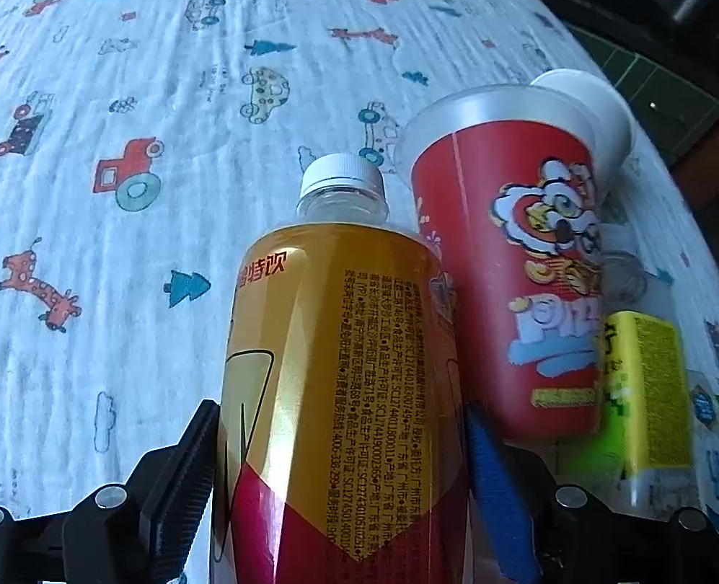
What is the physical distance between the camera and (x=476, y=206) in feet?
0.47

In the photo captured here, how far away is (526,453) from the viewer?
3.59 inches

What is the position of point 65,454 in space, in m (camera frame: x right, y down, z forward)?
(-0.106, 0.059, 0.127)

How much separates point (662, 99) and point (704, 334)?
79.5cm

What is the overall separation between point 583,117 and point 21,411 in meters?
0.24

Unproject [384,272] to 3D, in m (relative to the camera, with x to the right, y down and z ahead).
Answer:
(0.006, -0.005, 0.109)

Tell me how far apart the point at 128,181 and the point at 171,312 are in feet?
0.24

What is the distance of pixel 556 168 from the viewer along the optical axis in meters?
0.14

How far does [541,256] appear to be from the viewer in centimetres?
13.1

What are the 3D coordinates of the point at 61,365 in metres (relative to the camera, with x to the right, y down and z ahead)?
(-0.113, 0.028, 0.141)

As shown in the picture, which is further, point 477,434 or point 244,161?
point 244,161

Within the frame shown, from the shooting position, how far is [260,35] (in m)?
0.26

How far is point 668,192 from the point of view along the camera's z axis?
30.5cm

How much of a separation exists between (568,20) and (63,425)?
0.83m

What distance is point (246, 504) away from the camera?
85 millimetres

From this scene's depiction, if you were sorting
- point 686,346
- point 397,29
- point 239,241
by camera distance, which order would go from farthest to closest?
point 397,29, point 686,346, point 239,241

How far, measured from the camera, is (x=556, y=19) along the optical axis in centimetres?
42.6

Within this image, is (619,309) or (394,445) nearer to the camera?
(394,445)

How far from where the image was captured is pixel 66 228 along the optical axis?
6.52 inches

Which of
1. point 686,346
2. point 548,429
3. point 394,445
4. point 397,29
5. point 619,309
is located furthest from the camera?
point 397,29

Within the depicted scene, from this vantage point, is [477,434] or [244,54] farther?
[244,54]

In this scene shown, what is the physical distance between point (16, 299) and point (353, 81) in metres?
0.22

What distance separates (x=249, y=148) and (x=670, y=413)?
22.0cm
